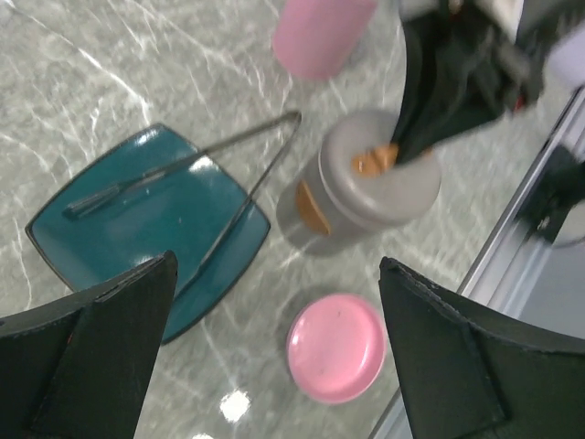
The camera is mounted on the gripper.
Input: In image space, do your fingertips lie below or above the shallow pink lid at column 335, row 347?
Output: above
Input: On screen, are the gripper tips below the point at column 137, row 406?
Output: no
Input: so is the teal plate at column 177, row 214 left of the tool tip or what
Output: yes
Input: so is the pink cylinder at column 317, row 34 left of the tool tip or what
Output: no
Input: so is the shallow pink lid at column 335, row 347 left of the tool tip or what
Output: no
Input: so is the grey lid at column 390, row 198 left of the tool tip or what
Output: no
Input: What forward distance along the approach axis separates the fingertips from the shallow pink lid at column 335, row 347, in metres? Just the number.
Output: 0.064
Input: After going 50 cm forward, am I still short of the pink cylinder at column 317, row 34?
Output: no
